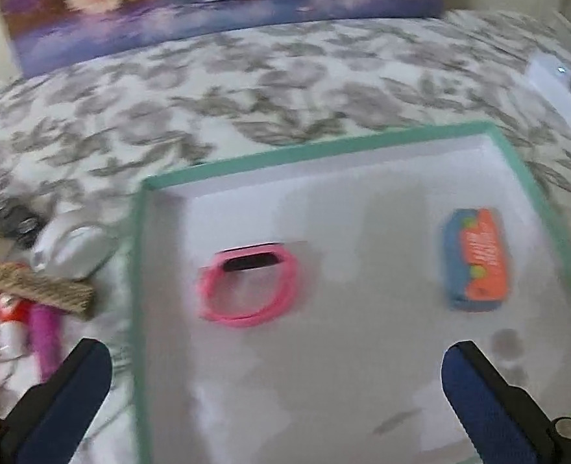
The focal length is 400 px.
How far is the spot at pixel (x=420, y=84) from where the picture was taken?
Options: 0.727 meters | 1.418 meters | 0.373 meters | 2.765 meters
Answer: 0.373 meters
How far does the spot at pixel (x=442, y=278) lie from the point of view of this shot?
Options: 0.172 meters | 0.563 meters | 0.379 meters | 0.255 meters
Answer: 0.255 meters
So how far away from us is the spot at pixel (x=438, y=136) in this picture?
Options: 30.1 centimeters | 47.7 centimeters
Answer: 30.1 centimeters
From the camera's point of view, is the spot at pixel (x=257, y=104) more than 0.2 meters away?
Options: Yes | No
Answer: Yes
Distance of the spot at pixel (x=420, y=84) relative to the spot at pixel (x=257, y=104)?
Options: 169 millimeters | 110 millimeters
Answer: 169 millimeters
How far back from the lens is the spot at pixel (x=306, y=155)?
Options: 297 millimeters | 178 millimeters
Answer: 297 millimeters
